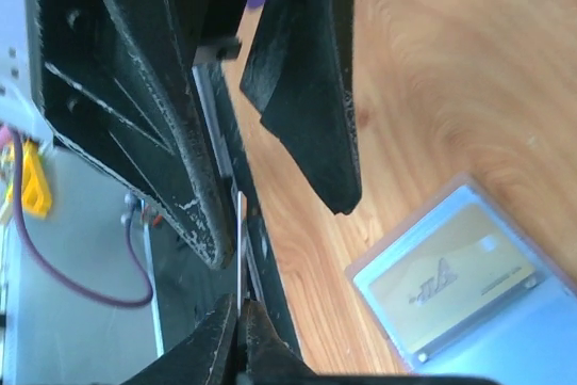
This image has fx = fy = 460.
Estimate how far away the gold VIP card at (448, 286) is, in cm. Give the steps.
True size ≈ 8.4 cm
Endpoints: (394, 330), (508, 238)
Size in the image = √((508 - 394)² + (330 - 238)²) = 146 px
Distance from the camera = focal length · true size / size in the image = 460 · 8.4 / 146 = 26.5 cm
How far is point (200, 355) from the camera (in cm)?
9.5
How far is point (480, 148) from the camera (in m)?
0.287
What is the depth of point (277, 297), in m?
0.385
